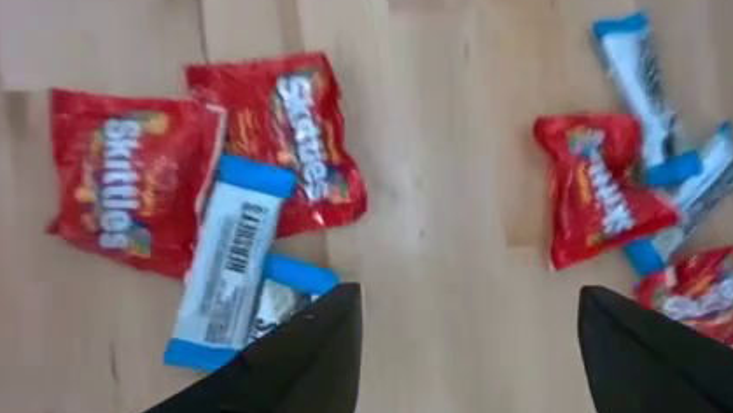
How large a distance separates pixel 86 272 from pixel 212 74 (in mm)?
104

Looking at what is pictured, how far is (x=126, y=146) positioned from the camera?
0.823ft

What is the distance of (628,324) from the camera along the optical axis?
8.4cm

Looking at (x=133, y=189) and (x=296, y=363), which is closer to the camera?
(x=296, y=363)

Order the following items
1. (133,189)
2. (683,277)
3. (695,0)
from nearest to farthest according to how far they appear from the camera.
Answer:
(133,189) < (683,277) < (695,0)

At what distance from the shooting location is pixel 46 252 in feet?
0.85

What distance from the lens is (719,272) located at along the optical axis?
270 mm

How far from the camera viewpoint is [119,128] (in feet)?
0.83

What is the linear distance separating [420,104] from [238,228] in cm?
10.5

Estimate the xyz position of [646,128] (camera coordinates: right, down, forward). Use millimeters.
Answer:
(141, -39, 273)

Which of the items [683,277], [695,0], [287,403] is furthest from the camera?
[695,0]

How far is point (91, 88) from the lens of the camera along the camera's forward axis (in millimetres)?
266

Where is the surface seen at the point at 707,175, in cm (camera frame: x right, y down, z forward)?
(17.7, -1.6, 27.8)

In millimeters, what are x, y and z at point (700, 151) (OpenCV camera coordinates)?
(177, -29, 283)

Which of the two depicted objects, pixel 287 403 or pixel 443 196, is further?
pixel 443 196

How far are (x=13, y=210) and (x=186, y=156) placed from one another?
0.258 ft

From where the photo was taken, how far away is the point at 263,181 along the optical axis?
0.855 ft

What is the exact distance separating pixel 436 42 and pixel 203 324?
172 mm

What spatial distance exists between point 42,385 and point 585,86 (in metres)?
0.29

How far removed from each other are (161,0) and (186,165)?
0.08 metres

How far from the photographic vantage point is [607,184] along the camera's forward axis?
0.859ft

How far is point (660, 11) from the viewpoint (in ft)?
0.96
